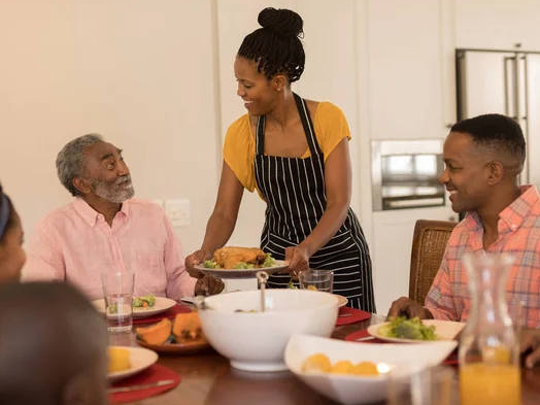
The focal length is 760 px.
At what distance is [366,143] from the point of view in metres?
4.21

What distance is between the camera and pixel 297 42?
267 centimetres

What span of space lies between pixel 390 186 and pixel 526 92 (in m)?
1.06

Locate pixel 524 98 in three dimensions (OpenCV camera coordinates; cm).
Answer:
(151, -62, 456)

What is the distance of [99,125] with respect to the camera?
136 inches

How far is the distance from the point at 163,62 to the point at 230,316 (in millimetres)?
2416

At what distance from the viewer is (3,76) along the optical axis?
10.6ft

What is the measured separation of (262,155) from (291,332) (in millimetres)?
1389

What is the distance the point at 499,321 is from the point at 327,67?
311cm

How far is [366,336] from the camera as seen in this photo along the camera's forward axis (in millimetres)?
1633

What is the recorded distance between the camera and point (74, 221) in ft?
8.98

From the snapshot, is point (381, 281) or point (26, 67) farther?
point (381, 281)

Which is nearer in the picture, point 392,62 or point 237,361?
point 237,361

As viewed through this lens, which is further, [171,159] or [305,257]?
[171,159]

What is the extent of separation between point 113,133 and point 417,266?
1677mm

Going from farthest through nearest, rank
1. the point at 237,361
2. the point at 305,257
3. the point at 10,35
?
the point at 10,35
the point at 305,257
the point at 237,361

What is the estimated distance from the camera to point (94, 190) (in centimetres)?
276

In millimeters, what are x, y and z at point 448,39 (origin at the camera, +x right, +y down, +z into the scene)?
(1040, -947, 4459)

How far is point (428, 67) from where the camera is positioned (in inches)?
173

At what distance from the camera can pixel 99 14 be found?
11.3 ft

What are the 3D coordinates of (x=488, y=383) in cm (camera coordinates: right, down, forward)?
(31, 26, 109)

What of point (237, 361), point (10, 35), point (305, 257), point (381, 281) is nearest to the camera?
point (237, 361)

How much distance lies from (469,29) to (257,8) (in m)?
1.44
